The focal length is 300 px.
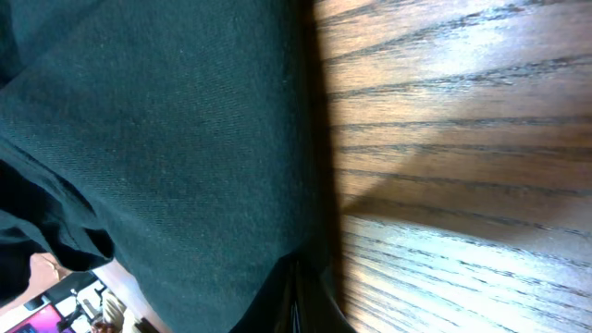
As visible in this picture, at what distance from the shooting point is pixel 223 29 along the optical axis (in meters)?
0.08

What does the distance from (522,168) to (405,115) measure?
28 millimetres

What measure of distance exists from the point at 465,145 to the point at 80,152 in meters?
0.16

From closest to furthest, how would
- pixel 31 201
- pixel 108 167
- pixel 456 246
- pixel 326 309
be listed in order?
pixel 326 309, pixel 456 246, pixel 108 167, pixel 31 201

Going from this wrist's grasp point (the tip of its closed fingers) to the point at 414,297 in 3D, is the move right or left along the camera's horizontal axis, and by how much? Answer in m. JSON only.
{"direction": "right", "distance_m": 0.042}

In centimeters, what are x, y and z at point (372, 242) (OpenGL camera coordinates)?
(2.7, -2.7, -10.3)

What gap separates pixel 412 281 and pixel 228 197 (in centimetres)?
6.9

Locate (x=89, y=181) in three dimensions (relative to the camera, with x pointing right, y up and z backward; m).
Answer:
(-0.101, -0.008, -0.147)

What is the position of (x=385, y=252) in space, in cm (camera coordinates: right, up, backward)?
(3.1, -2.9, -10.1)

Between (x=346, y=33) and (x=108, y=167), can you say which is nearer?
(x=346, y=33)

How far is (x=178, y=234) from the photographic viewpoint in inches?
5.22

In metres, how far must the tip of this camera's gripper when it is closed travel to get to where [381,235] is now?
0.03

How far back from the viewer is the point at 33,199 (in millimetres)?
220

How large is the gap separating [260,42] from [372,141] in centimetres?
4.1

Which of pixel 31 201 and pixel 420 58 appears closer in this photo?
pixel 420 58

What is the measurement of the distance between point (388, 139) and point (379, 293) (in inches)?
2.49

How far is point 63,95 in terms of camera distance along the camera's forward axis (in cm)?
14.6

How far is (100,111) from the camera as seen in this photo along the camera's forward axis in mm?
132

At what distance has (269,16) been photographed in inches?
3.01

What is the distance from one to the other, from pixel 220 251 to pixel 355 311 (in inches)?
2.45

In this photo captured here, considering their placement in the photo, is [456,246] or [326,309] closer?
[326,309]

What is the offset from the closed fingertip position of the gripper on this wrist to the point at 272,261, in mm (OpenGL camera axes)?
(-7, 0, -14)

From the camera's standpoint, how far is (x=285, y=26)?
7.7cm

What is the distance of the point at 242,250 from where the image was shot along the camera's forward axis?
0.12 m

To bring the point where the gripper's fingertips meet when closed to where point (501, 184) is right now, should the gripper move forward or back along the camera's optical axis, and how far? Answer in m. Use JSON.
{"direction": "back", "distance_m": 0.026}

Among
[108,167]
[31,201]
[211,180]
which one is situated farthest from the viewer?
[31,201]

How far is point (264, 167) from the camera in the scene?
0.10 meters
